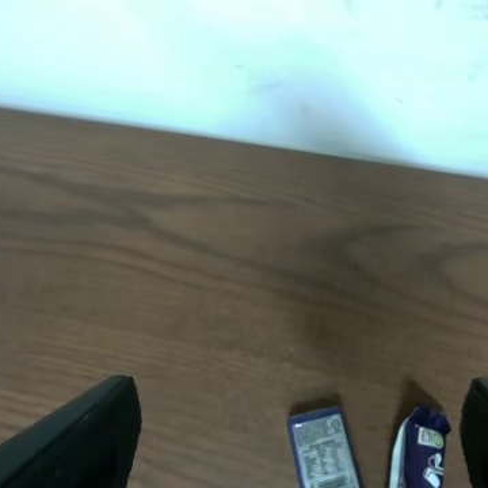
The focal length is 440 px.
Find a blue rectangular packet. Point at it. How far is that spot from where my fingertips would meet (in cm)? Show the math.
Where the fingertips would meet: at (293, 400), depth ≈ 9.5 cm
Blue rectangular packet: at (419, 446), depth ≈ 29.2 cm
Ahead = object depth - fingertip depth = 29.2 - 9.5 = 19.7 cm
Right of the fingertips ≈ 8.2 cm
Down from the fingertips ≈ 10.1 cm
Total distance = √(ahead² + right² + down²) = √(19.7² + 8.2² + 10.1²) = 23.6 cm
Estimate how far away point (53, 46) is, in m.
0.44
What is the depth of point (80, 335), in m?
0.36
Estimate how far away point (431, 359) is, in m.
0.34
